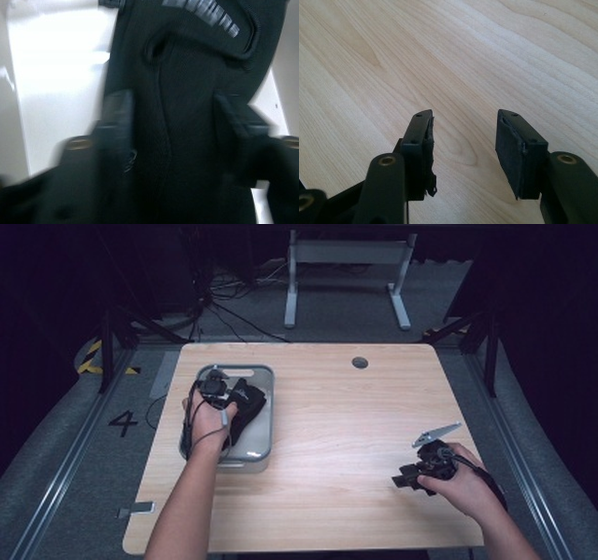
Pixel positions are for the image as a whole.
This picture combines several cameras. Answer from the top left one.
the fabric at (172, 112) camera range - 10.4 cm.
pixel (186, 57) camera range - 10.6 cm.
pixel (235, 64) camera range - 10.9 cm.
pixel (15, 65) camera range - 14.8 cm.
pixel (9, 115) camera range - 14.2 cm.
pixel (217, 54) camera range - 10.7 cm.
